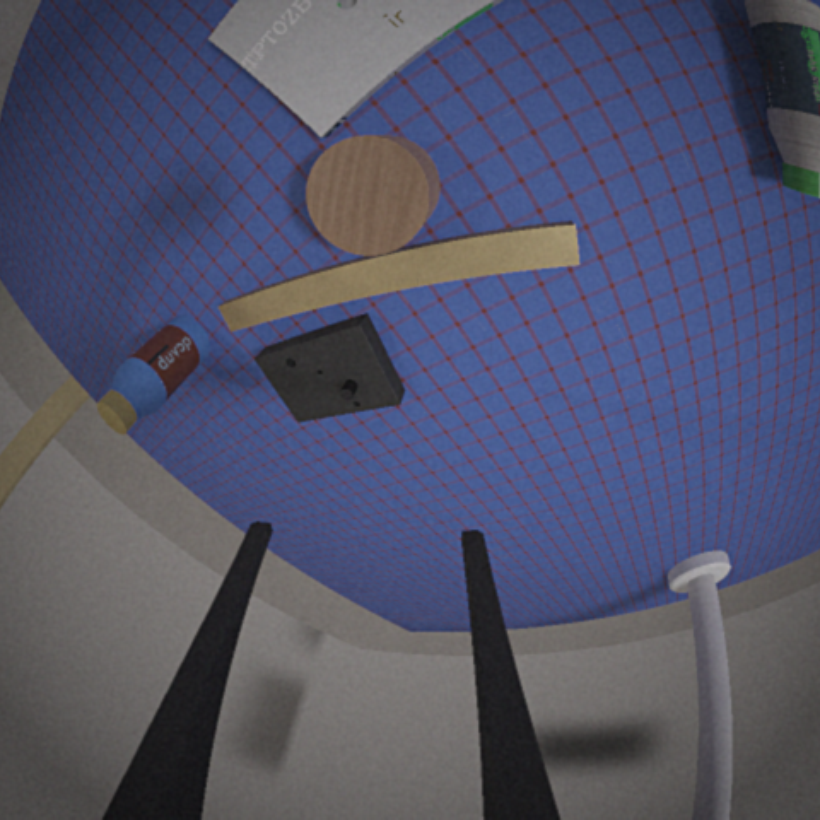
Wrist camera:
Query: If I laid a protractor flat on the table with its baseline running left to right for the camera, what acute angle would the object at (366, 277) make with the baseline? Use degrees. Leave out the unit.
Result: 16
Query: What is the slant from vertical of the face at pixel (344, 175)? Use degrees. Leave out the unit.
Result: 90
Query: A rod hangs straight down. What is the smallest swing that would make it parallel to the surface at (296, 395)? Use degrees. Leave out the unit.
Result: 90
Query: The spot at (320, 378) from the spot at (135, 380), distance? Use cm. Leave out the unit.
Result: 13.2
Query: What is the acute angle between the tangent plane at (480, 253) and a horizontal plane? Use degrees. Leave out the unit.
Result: 0
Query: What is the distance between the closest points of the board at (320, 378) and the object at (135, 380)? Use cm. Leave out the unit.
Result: 5.5
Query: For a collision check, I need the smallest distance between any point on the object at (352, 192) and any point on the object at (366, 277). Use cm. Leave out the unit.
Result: 0.7
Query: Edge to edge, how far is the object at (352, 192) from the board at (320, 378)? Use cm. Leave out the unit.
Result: 5.1
